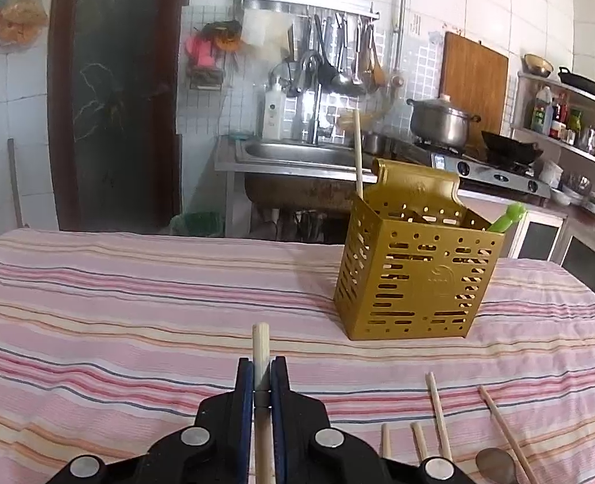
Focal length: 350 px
| the spot at (x=514, y=164)-the spot at (x=399, y=171) closer to camera | The spot at (x=399, y=171) |
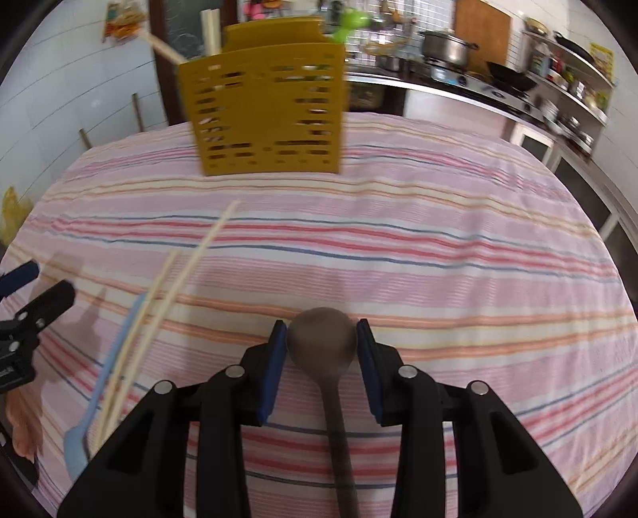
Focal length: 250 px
| the spot at (x=270, y=167)-the spot at (x=171, y=246) closer to camera | The spot at (x=171, y=246) |
